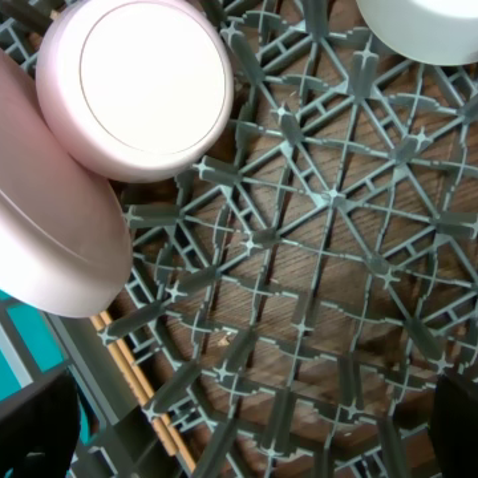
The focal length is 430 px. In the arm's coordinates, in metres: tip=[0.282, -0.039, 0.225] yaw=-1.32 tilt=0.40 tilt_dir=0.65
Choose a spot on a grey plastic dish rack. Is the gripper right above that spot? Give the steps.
Grey plastic dish rack: at (276, 40)
Going straight down, the gripper lands at: (304, 267)
Gap right in the image ~ -0.021 m
Gap up in the image ~ 0.160 m
Image right, in the arm's axes = (cos(yaw), sin(yaw)) = (cos(-1.32), sin(-1.32)) = (0.248, -0.969)
Image up, in the arm's axes = (-sin(yaw), cos(yaw)) = (0.969, 0.248)
Move = gap right * image right + gap up * image up = -0.021 * (0.248, -0.969) + 0.160 * (0.969, 0.248) = (0.150, 0.060) m
Target = tip + move = (0.282, -0.039) + (0.150, 0.060) = (0.432, 0.021) m
Distance to move = sqrt(0.150**2 + 0.060**2) = 0.162 m
Lined up (within 0.02 m)? 0.162 >= 0.02, so no
